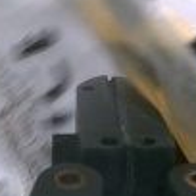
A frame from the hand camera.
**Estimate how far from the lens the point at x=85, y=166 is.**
79 mm

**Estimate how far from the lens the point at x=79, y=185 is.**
69 mm

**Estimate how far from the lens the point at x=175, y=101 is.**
106 mm

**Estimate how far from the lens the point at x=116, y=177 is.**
78 mm

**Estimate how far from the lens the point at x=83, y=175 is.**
71 mm

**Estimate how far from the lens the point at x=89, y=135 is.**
83 mm

